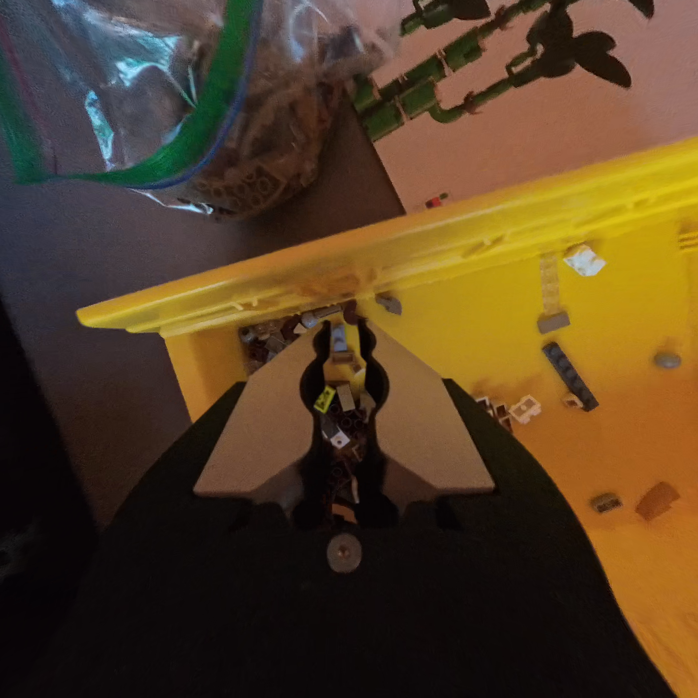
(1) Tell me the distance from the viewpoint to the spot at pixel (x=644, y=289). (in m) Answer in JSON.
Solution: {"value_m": 0.169}
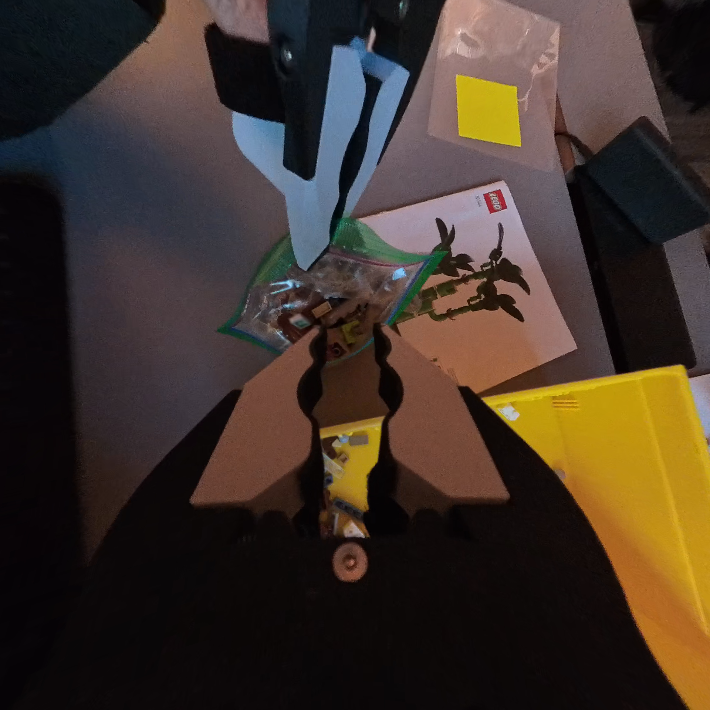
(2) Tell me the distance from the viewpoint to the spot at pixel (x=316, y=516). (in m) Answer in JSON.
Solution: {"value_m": 0.236}
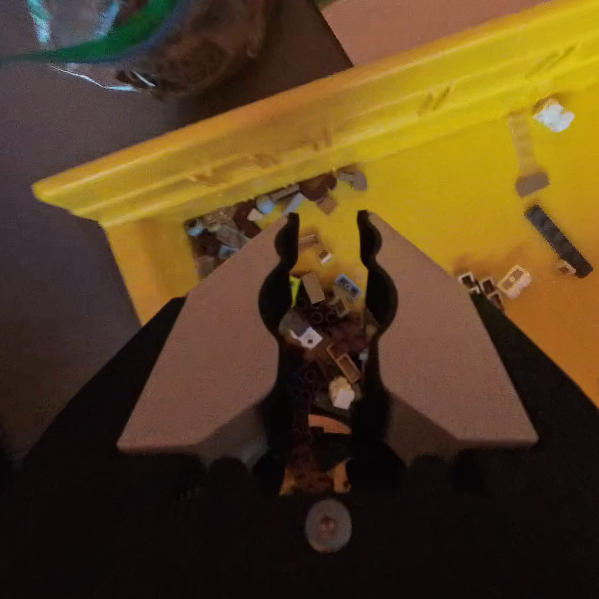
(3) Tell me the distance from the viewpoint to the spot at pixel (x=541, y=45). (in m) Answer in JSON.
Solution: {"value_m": 0.115}
